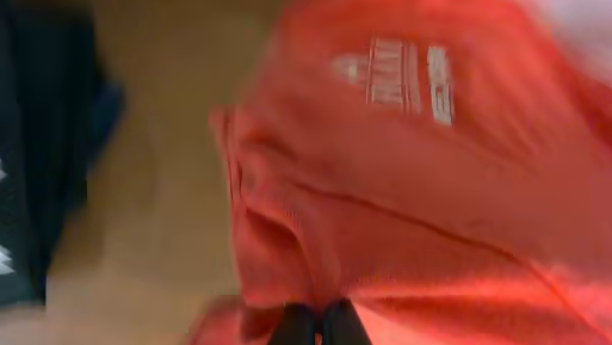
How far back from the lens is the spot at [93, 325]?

around 380 mm

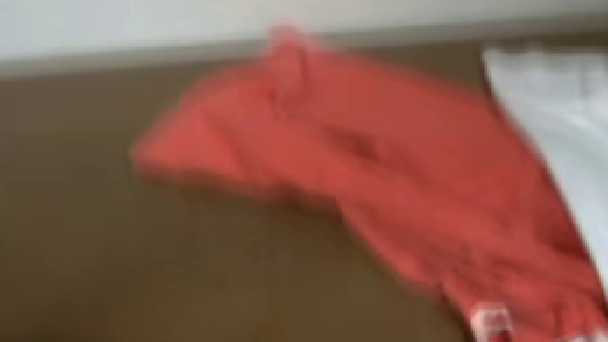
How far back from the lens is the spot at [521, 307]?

around 321 mm

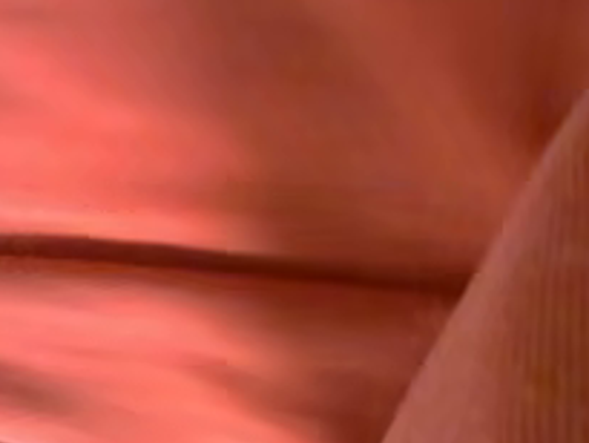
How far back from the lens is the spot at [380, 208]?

around 136 mm

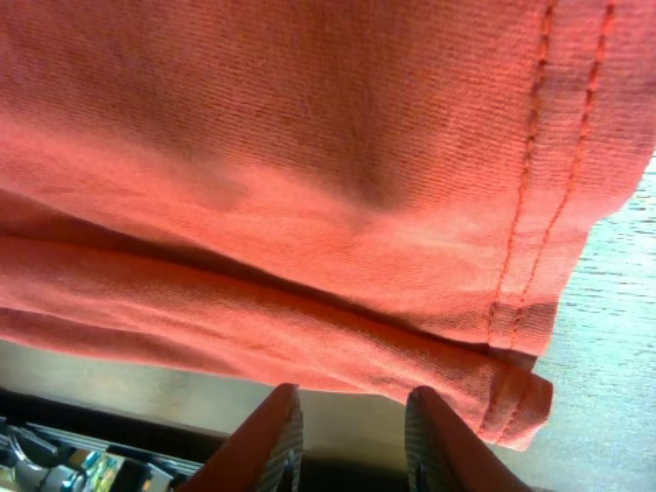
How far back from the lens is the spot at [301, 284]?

around 134 mm

